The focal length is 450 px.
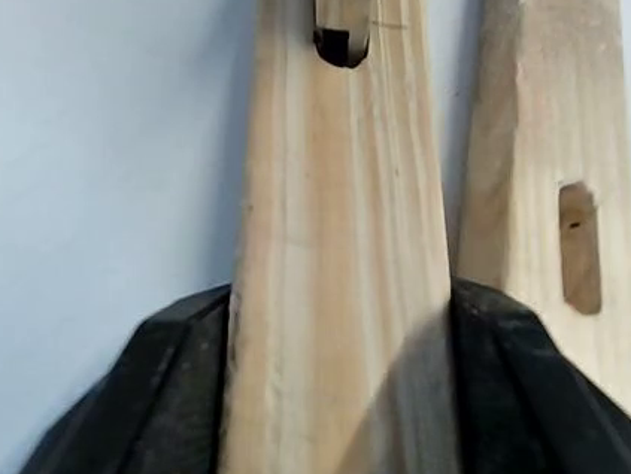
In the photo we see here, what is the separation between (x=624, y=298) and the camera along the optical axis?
105 mm

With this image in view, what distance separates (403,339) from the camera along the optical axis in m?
0.080

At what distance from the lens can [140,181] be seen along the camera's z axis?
0.369 ft

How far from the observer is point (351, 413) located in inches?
2.92

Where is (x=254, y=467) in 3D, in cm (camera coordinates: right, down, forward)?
(-0.9, 3.5, 7.0)

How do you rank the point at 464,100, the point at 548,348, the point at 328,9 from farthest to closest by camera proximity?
the point at 464,100, the point at 328,9, the point at 548,348

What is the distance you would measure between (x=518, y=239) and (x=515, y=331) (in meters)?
0.041

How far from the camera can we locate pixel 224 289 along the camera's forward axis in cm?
8.8

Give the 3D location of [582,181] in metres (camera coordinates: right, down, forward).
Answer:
(0.070, -0.015, 0.115)

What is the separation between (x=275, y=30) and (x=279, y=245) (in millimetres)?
49

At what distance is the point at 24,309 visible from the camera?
99 millimetres

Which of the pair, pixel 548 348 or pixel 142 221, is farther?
pixel 142 221

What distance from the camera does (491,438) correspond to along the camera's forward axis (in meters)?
0.067

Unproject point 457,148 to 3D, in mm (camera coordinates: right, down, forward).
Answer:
(44, -27, 137)

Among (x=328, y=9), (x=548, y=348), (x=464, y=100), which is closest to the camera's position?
(x=548, y=348)

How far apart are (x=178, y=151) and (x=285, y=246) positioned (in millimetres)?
49

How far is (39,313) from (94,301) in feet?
0.034

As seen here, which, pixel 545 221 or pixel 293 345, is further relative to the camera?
pixel 545 221

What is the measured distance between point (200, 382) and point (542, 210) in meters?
0.087

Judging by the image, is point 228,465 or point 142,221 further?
point 142,221

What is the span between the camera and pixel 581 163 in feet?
0.382

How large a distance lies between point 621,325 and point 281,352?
0.271 ft

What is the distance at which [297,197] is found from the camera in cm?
8.7
